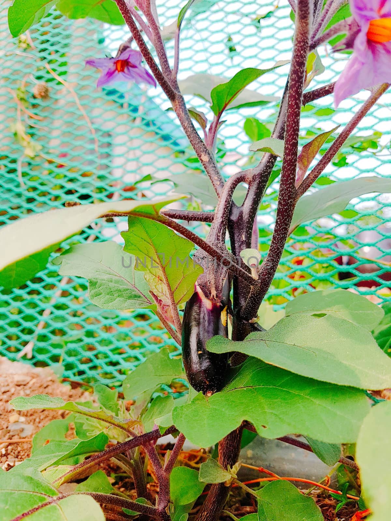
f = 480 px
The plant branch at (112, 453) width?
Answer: 0.6 cm
